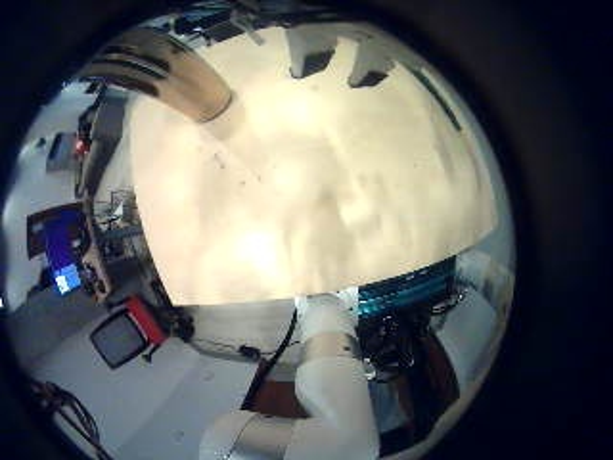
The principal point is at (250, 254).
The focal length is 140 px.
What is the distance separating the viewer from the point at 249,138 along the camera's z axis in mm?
210

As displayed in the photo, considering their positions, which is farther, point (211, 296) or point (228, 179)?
point (211, 296)

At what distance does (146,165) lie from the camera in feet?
0.988

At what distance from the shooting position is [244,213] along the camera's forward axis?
0.252 metres

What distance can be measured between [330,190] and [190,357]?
2161 millimetres

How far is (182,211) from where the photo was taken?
0.296 metres

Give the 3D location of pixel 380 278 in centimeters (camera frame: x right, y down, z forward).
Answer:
(22.4, 4.2, 19.9)

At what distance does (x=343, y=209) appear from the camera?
7.72 inches

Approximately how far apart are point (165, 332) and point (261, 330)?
0.907 meters

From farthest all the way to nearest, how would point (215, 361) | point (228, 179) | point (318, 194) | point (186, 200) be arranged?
point (215, 361)
point (186, 200)
point (228, 179)
point (318, 194)

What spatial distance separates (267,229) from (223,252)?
104 mm

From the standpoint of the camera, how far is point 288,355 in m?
1.222

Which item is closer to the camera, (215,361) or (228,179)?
(228,179)

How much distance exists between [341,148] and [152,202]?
44.1 centimetres

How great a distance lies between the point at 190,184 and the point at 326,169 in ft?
0.860

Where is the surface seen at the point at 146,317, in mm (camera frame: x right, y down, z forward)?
(-953, 557, 1029)

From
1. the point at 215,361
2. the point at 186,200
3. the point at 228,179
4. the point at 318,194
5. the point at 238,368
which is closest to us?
the point at 318,194

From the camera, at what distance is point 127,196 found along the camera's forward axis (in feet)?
4.313

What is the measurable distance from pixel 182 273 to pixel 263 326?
1.119 meters

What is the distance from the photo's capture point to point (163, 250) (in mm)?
351

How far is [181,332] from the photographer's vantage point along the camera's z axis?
1.571 m

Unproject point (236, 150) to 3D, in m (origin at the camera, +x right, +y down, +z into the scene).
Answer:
(-0.030, -0.190, 0.223)

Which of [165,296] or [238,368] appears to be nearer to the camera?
[238,368]
